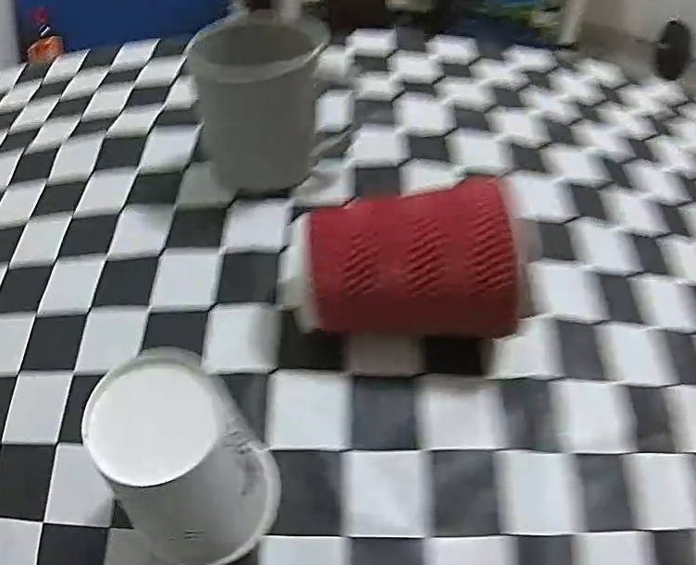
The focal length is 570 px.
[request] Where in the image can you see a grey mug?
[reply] x=258, y=104
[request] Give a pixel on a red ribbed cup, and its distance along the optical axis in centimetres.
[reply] x=416, y=265, 25.4 cm
